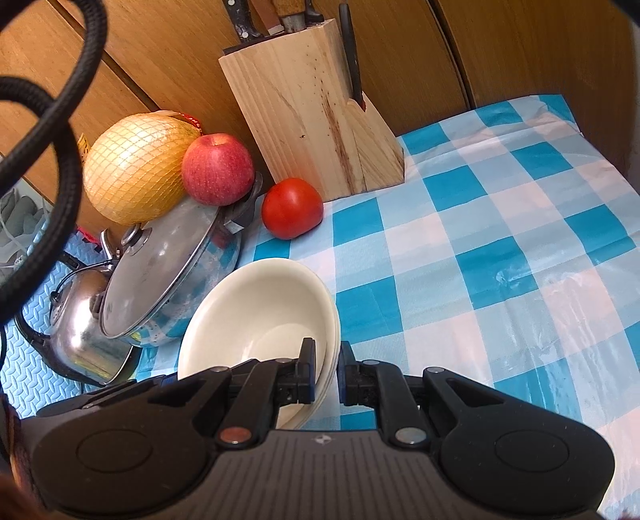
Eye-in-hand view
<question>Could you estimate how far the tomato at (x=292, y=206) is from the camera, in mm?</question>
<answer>Approximately 316 mm.</answer>
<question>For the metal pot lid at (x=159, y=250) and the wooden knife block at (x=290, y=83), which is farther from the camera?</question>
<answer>the metal pot lid</answer>
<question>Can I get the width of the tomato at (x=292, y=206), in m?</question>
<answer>I'd put it at 0.071 m.</answer>
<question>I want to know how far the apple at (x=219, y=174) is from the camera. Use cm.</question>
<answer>I'd estimate 27.9 cm.</answer>
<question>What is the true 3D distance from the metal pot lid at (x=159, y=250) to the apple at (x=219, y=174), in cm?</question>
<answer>~11.8 cm</answer>
